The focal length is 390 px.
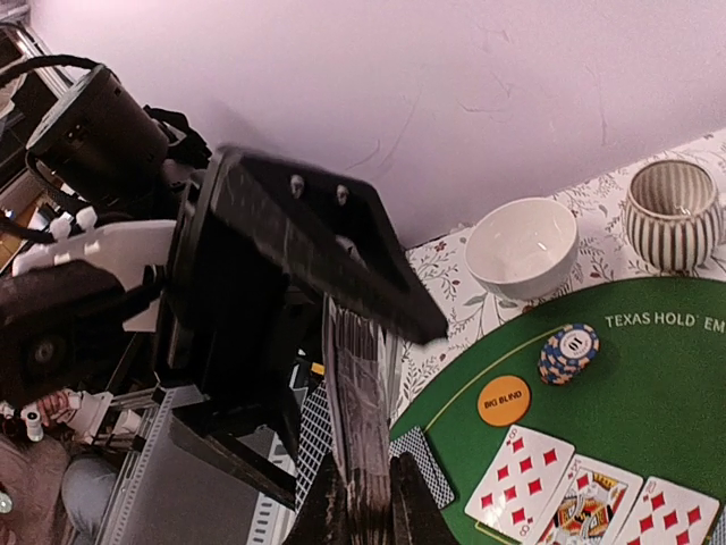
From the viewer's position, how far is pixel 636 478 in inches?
7.91

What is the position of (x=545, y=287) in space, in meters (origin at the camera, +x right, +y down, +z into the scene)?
(0.163, 0.016, 0.324)

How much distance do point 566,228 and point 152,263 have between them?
347 millimetres

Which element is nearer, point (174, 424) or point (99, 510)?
point (174, 424)

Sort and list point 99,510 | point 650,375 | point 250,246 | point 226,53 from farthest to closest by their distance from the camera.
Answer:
1. point 99,510
2. point 226,53
3. point 650,375
4. point 250,246

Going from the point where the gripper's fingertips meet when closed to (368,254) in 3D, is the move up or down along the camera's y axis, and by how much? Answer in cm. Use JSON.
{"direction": "up", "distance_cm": 5.8}

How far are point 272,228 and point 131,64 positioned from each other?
0.59 meters

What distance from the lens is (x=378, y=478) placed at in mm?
77

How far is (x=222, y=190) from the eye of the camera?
0.11 meters

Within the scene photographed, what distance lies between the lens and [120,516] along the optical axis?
503 millimetres

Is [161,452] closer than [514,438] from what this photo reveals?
No

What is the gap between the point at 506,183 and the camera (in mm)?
531

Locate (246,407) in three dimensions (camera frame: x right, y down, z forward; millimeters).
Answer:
(-53, 61, 160)

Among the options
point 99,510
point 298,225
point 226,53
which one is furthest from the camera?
point 99,510

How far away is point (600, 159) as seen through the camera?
18.60 inches

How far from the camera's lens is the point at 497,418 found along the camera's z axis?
12.00 inches

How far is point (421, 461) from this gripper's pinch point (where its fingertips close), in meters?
0.26

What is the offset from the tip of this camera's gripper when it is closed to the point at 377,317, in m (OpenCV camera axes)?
(0.002, -0.040, 0.006)

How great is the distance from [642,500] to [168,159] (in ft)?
1.27

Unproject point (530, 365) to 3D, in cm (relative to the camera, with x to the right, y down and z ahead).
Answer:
(15.1, 8.7, 32.5)

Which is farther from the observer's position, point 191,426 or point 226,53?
point 226,53

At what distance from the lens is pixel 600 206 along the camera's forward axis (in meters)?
0.40

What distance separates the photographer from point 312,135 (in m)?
0.53

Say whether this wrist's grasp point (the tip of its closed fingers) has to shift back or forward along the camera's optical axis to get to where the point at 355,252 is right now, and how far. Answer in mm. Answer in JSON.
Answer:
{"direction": "forward", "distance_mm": 46}

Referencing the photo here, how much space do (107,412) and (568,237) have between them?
3.444 feet

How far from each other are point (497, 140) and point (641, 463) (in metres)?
0.42

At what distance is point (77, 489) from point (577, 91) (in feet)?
3.61
